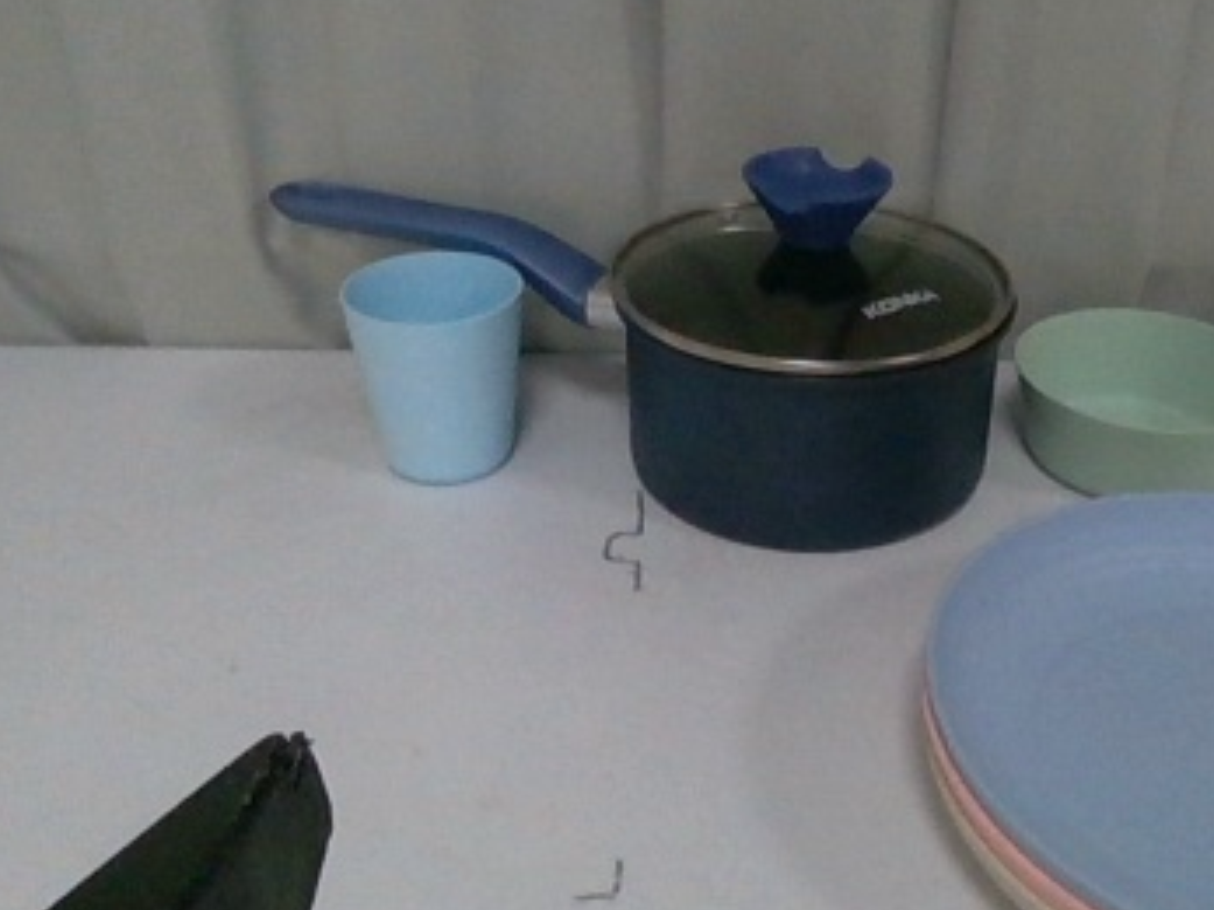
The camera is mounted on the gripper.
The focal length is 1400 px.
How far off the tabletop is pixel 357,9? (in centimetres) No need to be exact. 18
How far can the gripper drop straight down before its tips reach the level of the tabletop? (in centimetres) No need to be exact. 26
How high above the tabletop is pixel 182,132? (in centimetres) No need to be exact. 13
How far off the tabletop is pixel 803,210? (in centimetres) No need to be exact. 13
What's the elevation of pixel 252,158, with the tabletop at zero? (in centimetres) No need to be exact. 11
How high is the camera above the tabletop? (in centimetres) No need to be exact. 33
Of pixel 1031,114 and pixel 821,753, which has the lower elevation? pixel 821,753
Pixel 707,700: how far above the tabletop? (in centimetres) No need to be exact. 0
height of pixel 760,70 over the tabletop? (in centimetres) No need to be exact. 16
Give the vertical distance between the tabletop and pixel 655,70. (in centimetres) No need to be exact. 16
